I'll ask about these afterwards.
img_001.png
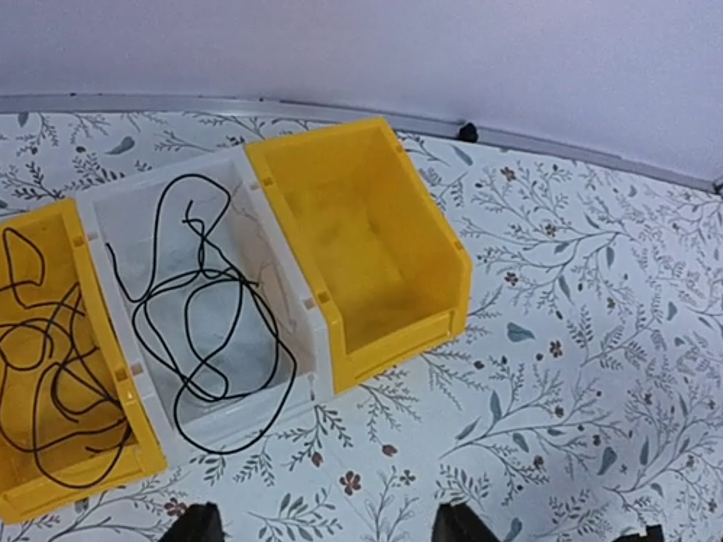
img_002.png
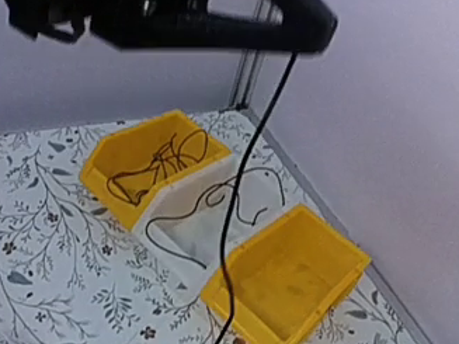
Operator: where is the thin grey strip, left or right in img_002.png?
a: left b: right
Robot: b
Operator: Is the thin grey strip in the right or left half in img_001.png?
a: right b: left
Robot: b
